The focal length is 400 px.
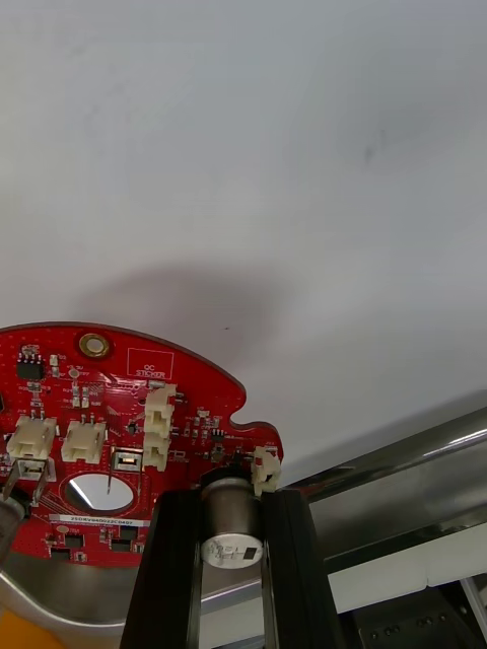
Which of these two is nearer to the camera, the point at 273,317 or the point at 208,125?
the point at 208,125

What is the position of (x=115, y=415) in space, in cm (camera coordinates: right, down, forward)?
(-3.3, 2.8, 11.0)

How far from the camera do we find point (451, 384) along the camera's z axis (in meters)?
0.15

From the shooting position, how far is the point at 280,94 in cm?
10.6

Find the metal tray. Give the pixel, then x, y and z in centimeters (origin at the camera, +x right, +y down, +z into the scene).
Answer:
[405, 460], at (6.9, 5.9, 16.0)

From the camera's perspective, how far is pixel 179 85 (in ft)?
0.34

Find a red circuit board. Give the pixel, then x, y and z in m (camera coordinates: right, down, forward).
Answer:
(101, 446), at (-0.037, 0.037, 0.111)

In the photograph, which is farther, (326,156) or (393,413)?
(393,413)

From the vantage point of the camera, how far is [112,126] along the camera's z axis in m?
0.11

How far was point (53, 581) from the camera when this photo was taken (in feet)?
0.51

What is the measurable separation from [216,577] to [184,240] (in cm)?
12.9

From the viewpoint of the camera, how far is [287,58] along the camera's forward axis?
0.10m

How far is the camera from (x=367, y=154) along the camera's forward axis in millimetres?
114

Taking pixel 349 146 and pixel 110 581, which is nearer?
pixel 349 146

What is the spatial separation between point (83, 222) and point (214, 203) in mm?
39

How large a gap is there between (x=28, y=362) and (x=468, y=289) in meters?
0.14

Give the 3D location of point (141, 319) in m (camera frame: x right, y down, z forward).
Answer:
(-0.030, 0.002, 0.131)

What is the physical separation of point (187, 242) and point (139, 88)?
0.140 ft

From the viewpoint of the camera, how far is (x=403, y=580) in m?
0.22
